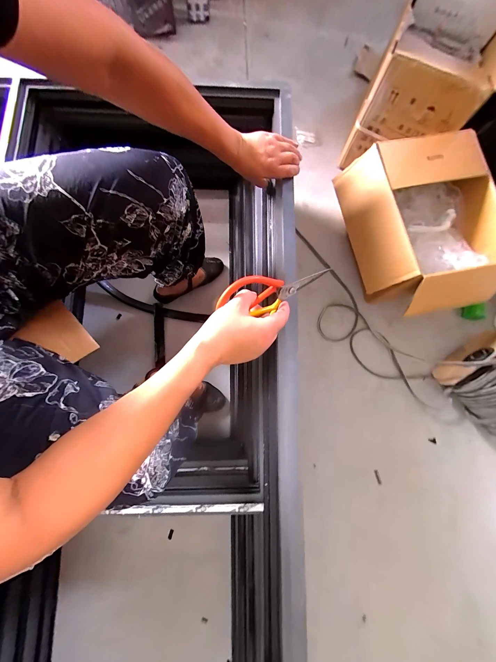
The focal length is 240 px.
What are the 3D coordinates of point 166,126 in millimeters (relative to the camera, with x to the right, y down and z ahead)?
(-123, -308, 369)

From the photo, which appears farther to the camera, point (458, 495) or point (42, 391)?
point (458, 495)

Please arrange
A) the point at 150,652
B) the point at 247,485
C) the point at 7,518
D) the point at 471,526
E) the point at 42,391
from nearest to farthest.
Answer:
the point at 7,518
the point at 42,391
the point at 247,485
the point at 150,652
the point at 471,526

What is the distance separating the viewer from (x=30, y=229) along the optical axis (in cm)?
34.3

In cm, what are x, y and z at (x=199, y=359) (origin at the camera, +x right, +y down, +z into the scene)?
(-5.3, 3.1, 26.6)

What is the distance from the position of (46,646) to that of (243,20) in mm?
2343

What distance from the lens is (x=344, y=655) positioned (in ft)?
2.253

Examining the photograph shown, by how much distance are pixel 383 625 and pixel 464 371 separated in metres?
0.760

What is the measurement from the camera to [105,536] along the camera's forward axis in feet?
2.363

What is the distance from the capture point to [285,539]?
39.7cm

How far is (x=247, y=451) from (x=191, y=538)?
1.340ft

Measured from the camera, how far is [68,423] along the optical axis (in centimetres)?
27.8

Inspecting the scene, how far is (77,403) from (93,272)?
0.776 feet

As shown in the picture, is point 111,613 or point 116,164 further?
point 111,613

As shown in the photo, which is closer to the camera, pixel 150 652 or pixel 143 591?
pixel 150 652

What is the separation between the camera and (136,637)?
676mm

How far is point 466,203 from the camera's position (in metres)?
0.741

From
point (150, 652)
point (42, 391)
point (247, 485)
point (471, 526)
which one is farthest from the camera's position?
point (471, 526)

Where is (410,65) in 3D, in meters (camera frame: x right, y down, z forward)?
(0.419, -0.682, 0.627)

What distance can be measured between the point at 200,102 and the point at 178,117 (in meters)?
0.045

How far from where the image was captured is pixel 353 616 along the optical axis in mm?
702

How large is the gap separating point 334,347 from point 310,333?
9.7 centimetres

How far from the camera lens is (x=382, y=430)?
0.814 meters
